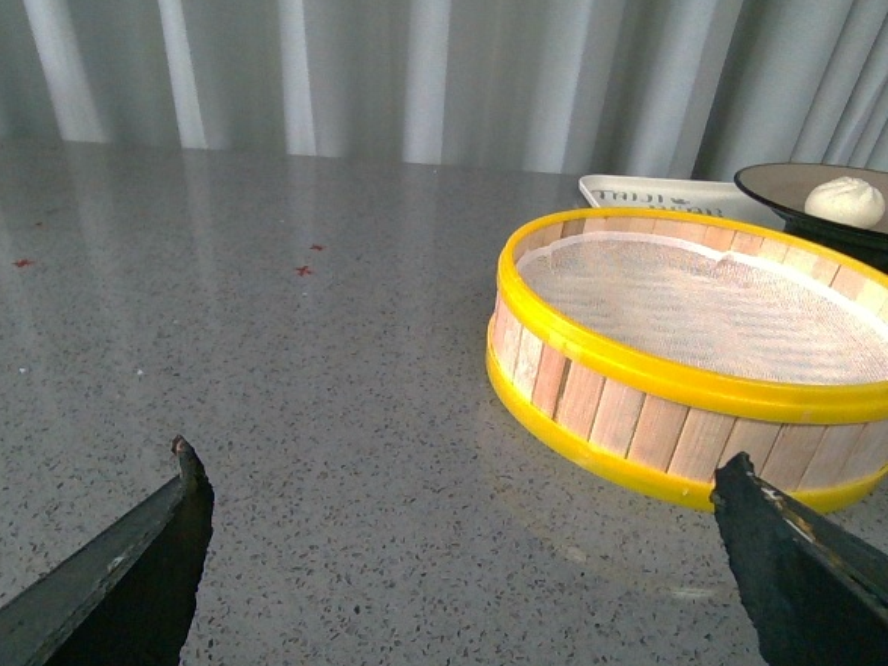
Q: how far left or right do the fingers have to go to be in line with the basket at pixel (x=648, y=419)
In cm, please.
A: 9.4cm right, roughly.
Q: What's the approach-axis offset to the basket from the fingertips? In cm, please.
A: Estimated 12.9cm.
